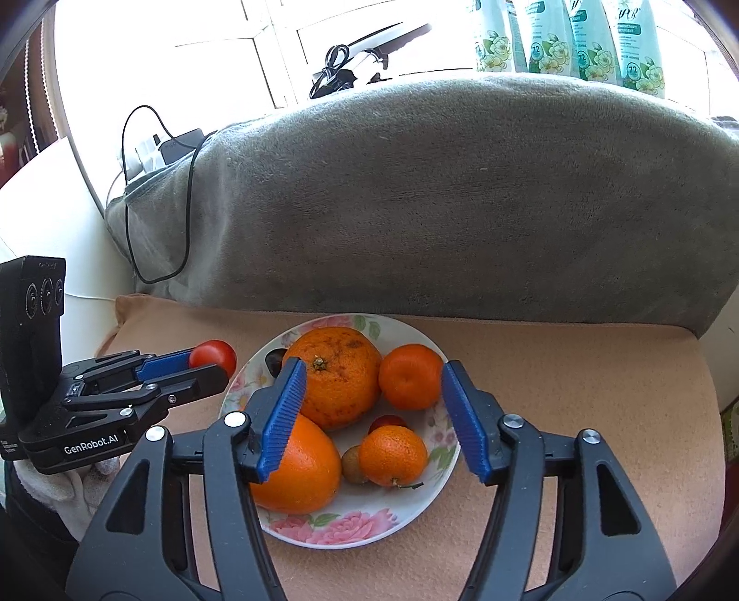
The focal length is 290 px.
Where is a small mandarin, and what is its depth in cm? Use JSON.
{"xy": [410, 377], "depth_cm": 15.9}
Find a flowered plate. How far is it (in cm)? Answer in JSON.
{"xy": [356, 532], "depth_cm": 11.4}
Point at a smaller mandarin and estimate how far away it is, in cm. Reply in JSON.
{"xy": [393, 456], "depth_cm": 12.7}
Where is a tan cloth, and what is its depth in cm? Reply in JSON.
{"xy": [578, 393], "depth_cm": 15.4}
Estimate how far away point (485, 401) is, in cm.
8.2
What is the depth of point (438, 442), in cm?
14.8
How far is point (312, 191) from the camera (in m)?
0.169
